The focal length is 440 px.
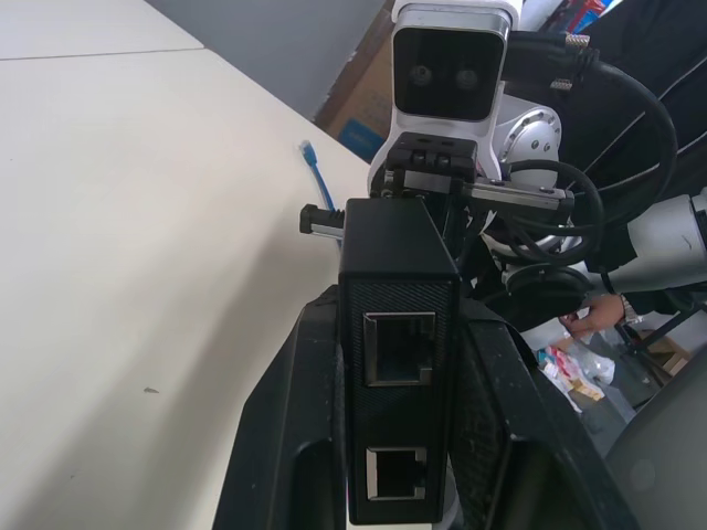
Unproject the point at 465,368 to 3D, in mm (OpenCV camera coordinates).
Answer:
(19, 17, 72)

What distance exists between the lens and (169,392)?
21.7 cm

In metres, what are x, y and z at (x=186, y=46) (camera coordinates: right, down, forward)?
(-0.238, -0.312, 0.609)

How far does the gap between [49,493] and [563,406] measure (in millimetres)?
186

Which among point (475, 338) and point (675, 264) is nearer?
point (475, 338)

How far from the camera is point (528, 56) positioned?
0.488 feet

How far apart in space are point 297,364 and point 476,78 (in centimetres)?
12.8

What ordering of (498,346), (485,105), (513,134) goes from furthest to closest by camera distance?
1. (513,134)
2. (485,105)
3. (498,346)

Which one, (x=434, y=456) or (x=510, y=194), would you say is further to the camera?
(x=510, y=194)

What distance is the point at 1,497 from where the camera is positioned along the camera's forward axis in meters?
0.153

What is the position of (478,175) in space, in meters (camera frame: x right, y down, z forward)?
(0.054, -0.040, 0.188)

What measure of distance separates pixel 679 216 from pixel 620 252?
1.87 inches

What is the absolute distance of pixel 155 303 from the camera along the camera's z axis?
25.3cm

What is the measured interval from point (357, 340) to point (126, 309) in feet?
0.674

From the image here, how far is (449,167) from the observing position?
16.9 cm

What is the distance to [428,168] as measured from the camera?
0.171 metres

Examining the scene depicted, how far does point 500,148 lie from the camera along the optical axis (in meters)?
0.254

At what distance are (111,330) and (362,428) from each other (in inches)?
7.59

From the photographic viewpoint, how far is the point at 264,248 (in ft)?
1.171

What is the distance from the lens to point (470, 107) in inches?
6.41

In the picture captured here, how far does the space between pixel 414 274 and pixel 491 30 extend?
0.107m

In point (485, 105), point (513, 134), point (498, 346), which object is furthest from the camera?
point (513, 134)

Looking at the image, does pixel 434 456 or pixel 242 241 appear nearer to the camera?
pixel 434 456
